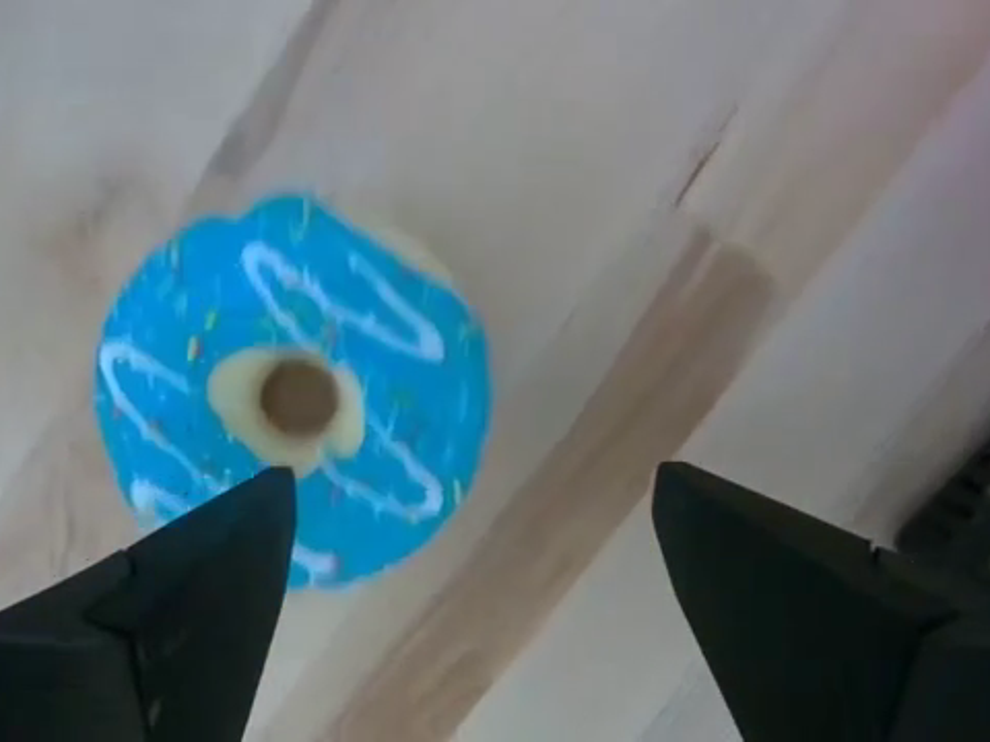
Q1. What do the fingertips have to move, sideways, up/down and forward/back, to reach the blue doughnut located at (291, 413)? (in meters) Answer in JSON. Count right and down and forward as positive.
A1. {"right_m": -0.037, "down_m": -0.002, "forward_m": 0.029}

